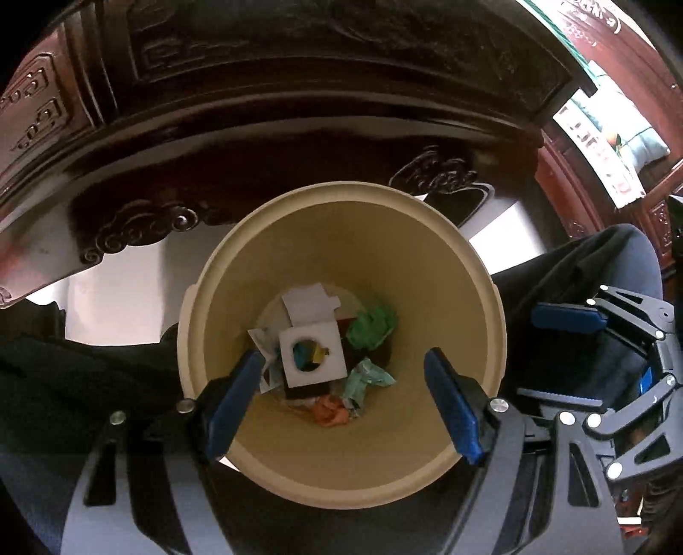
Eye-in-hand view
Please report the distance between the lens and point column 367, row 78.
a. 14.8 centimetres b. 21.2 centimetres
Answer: a
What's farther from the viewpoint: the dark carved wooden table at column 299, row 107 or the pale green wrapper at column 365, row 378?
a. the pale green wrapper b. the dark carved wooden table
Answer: a
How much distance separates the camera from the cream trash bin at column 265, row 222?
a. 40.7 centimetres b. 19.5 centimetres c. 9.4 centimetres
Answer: b
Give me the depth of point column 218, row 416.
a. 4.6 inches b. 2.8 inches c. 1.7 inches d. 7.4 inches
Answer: b
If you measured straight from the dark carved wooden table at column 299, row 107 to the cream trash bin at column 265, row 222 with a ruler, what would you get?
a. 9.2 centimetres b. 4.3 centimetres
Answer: a
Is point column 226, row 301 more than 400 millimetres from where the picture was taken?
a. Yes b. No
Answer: b
